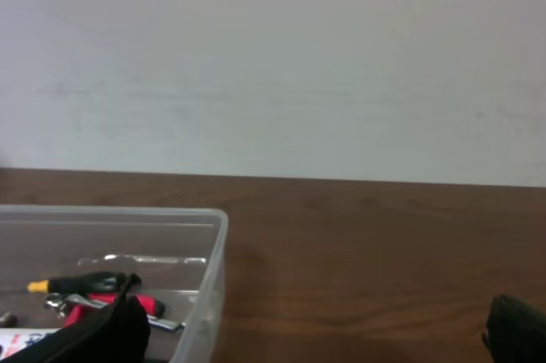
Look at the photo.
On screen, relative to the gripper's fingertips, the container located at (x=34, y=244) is higher.
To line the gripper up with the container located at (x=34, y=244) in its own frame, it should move 0.280 m to the left and 0.119 m down.
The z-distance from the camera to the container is 0.350 m.
